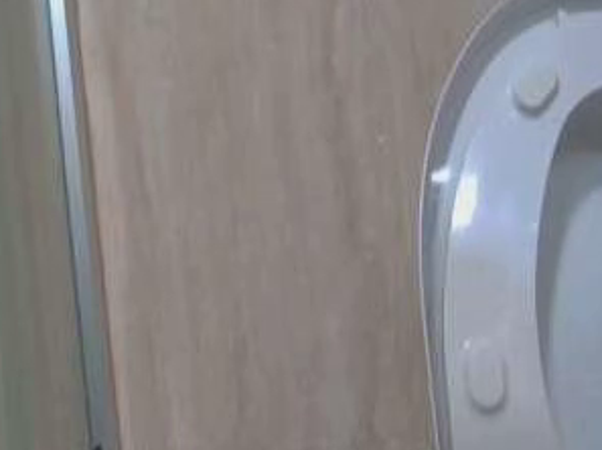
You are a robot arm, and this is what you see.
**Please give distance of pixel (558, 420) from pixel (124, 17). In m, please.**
~0.656 m

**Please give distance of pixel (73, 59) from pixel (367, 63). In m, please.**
~0.394 m

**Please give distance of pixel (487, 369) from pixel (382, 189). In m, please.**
~0.358 m

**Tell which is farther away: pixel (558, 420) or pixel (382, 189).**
Pixel (382, 189)

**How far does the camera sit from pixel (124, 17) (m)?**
~0.900 m

